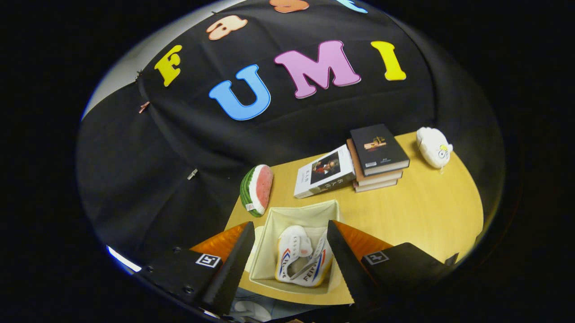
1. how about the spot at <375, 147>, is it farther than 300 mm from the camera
yep
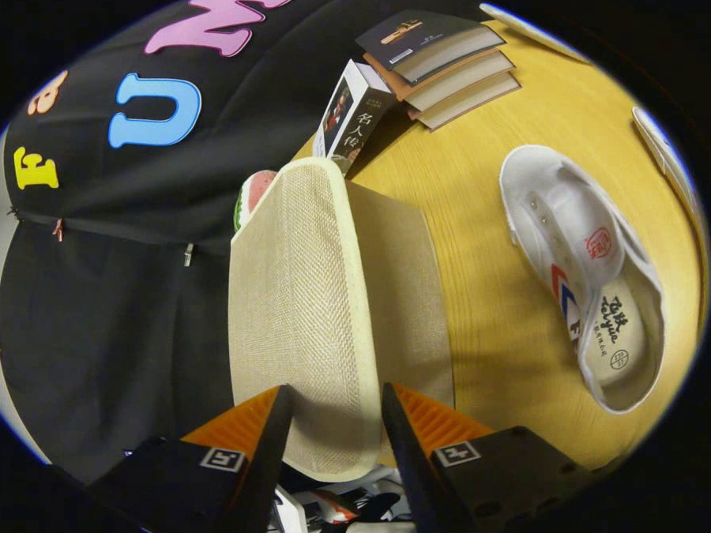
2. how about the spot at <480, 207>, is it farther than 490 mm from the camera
nope
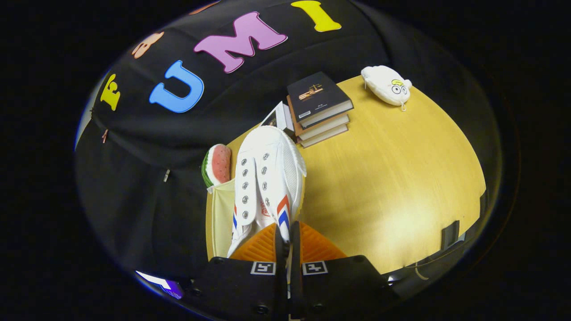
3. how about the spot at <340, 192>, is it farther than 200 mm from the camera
yep
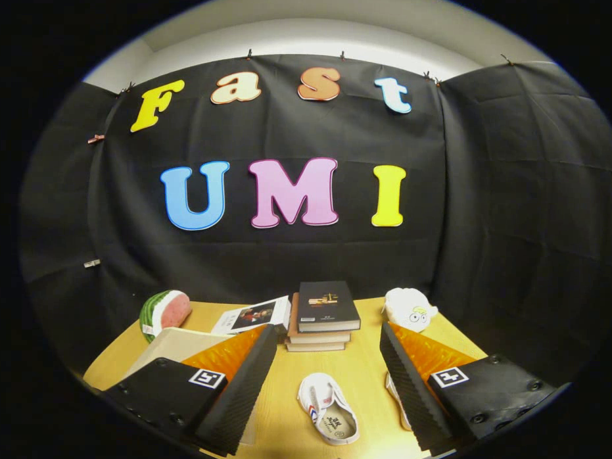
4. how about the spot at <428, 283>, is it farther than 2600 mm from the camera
nope
